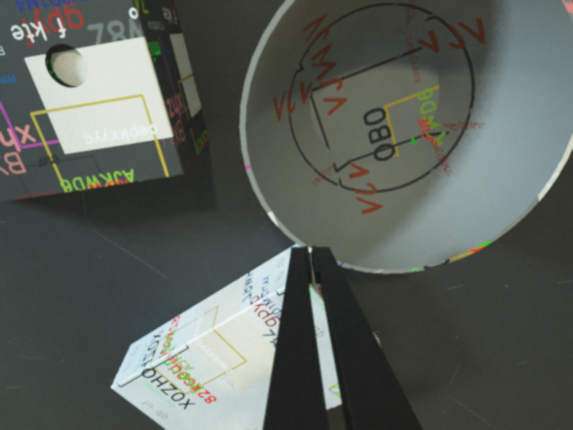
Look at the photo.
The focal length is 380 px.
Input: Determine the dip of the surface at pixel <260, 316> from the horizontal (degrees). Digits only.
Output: 0
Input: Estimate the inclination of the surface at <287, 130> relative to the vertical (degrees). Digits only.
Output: 32
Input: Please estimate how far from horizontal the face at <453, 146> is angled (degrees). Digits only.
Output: 56
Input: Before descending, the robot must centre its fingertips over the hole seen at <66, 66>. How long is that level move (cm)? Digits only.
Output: 10.5
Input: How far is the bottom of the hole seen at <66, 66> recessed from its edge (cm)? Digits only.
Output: 0.4
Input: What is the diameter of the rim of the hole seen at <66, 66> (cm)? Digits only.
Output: 1.5
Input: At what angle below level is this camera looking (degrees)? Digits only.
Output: 64
